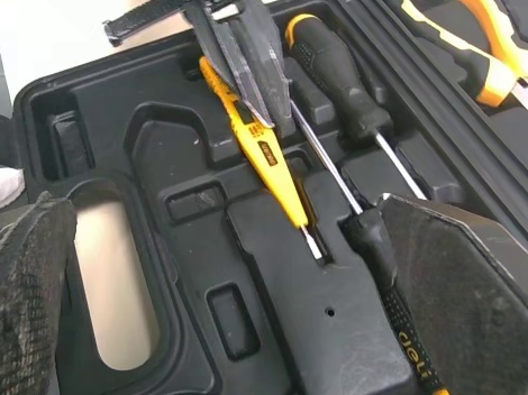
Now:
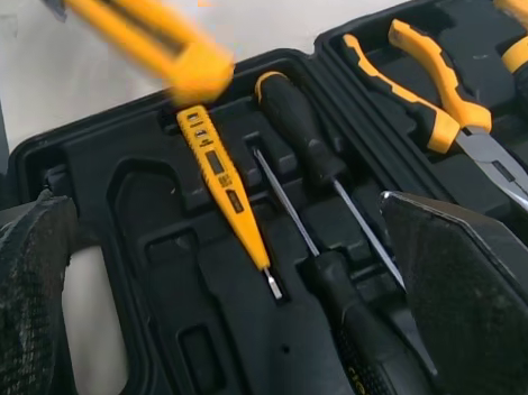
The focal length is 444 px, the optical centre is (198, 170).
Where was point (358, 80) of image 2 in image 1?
[403, 25]
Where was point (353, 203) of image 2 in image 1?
[397, 157]
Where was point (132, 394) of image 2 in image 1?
[161, 359]
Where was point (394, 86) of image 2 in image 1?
[443, 32]
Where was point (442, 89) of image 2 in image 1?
[493, 36]
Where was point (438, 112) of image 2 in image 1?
[492, 61]
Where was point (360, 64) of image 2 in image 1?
[403, 7]
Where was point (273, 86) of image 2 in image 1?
[307, 31]
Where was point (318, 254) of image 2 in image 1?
[361, 211]
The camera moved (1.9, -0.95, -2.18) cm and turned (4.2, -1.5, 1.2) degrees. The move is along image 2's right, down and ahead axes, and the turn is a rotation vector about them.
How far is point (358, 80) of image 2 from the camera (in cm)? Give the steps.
Same point in image 1: (403, 25)
Lens distortion: small
Without the rotation = (403, 25) rotated by (-4.2, 1.5, -1.2) degrees = (410, 54)
Parallax in x = 410 - 358 = 52 px
Pixels from centre = 410 - 198 = 212 px
Depth = (focal length * move right - pixels from centre * move ahead) / parallax = (444 * 1.9 - 212 * (-2.18)) / 52 = (843.6 - (-462.16)) / 52 = 1305.76 / 52 = 25.1 cm
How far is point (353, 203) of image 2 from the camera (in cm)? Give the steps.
Same point in image 1: (397, 157)
Lens distortion: small
Without the rotation = (397, 157) rotated by (-4.2, 1.5, -1.2) degrees = (411, 185)
Parallax in x = 411 - 353 = 58 px
Pixels from centre = 411 - 198 = 213 px
Depth = (focal length * move right - pixels from centre * move ahead) / parallax = (444 * 1.9 - 213 * (-2.18)) / 58 = (843.6 - (-464.34)) / 58 = 1307.94 / 58 = 22.6 cm
